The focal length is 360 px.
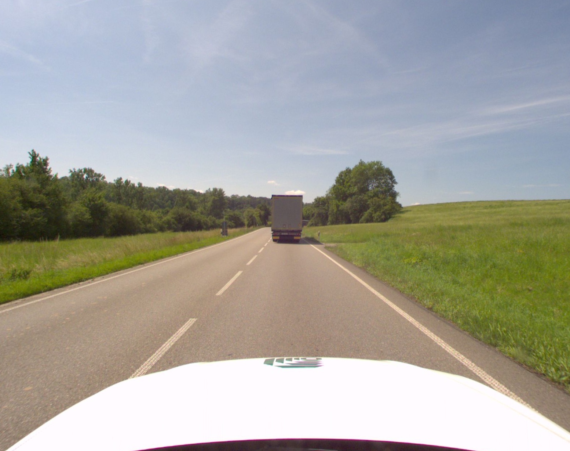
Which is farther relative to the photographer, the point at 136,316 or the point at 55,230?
the point at 55,230

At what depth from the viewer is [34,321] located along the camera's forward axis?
223 inches

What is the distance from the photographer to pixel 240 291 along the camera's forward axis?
8.31 m

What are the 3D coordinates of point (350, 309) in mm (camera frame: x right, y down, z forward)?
(1183, 1498, 6425)

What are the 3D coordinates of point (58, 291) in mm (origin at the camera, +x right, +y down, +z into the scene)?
(-5380, 1538, 8523)

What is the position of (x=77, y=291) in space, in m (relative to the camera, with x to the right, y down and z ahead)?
(-4.83, 1.51, 8.36)

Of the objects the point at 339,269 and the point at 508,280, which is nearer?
the point at 508,280

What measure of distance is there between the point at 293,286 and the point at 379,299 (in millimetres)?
2379

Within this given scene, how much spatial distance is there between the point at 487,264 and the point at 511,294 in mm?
2936

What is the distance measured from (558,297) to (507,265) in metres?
2.68

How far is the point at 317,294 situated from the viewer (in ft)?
25.7

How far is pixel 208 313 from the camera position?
20.1 feet

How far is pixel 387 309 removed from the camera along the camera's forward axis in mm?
6457

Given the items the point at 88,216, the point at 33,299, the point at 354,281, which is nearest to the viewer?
the point at 33,299

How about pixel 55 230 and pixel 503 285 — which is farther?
pixel 55 230

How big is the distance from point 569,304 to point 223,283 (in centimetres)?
797

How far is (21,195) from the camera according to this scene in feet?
133

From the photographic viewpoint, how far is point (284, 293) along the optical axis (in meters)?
7.95

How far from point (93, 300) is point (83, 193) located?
56.6 meters

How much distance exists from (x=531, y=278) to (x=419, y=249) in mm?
6519

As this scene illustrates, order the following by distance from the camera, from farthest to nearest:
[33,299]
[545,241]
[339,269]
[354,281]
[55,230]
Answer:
[55,230], [545,241], [339,269], [354,281], [33,299]

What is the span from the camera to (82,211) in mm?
53233

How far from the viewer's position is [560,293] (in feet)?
27.4
